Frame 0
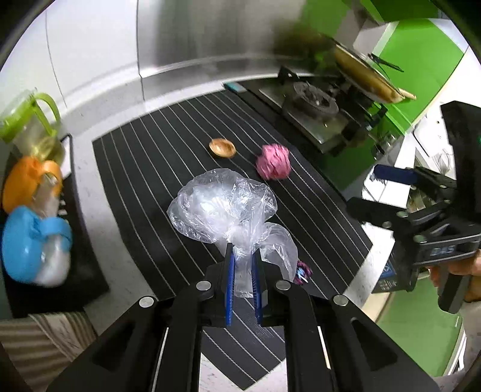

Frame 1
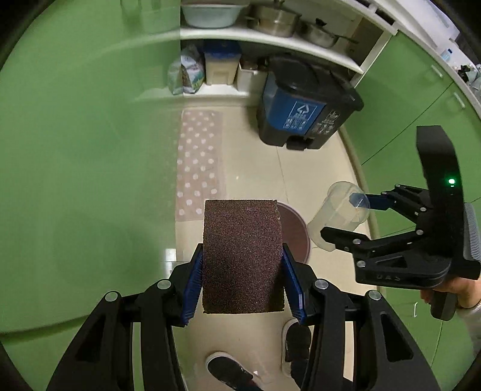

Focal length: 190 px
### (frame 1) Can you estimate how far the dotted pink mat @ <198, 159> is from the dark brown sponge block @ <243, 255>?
72.1 centimeters

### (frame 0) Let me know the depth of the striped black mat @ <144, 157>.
23.9 centimeters

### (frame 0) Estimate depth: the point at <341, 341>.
4.3 centimeters

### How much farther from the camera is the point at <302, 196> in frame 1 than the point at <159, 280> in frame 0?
61.0 centimeters

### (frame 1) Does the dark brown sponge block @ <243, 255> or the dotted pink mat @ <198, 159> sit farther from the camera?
the dotted pink mat

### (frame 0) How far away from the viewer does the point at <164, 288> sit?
17.4 centimeters

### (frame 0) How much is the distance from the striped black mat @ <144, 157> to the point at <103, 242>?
13.4 centimeters

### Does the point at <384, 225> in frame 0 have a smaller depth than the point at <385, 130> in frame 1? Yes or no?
yes

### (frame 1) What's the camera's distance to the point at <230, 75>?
76.8 centimeters

